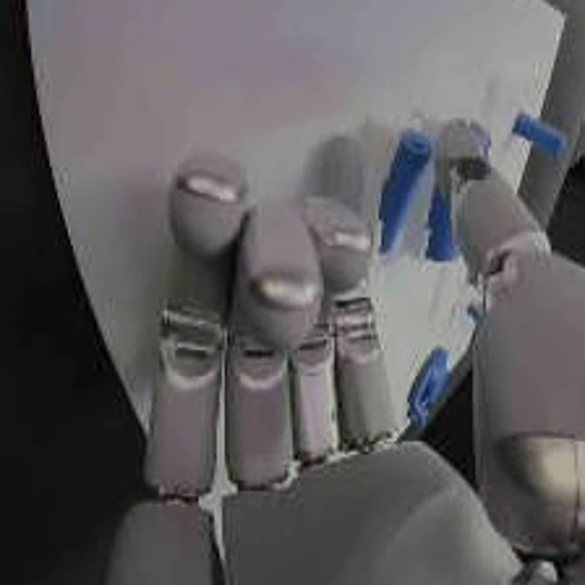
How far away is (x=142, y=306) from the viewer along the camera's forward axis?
11.9 centimetres

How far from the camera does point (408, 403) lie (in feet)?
1.19

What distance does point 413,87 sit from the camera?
5.86 inches

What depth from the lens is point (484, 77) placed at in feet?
0.59

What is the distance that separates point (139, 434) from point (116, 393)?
2.7 centimetres

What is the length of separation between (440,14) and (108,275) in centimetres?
16.4

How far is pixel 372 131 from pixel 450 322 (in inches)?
9.97

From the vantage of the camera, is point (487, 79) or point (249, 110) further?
point (487, 79)

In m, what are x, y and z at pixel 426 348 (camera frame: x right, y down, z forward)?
(0.129, 0.046, 0.325)

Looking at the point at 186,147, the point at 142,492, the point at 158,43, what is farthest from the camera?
the point at 142,492

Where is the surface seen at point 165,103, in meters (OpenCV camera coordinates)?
(-0.038, -0.041, 0.094)

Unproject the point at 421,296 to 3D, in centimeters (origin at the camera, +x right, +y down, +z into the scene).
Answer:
(9.9, 0.3, 25.9)

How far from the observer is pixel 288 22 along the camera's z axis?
0.10 m

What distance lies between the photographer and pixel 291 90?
115 mm

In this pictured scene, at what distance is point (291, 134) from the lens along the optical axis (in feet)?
0.41

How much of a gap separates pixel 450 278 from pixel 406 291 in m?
0.08

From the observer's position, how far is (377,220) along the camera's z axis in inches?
6.90

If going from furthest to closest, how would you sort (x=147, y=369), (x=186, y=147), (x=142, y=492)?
(x=142, y=492) > (x=147, y=369) > (x=186, y=147)

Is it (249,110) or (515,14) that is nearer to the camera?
(249,110)

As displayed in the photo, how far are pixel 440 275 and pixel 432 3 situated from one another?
177 millimetres

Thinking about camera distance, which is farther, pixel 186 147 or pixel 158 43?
pixel 186 147

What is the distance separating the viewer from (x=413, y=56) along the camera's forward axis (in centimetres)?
13.9
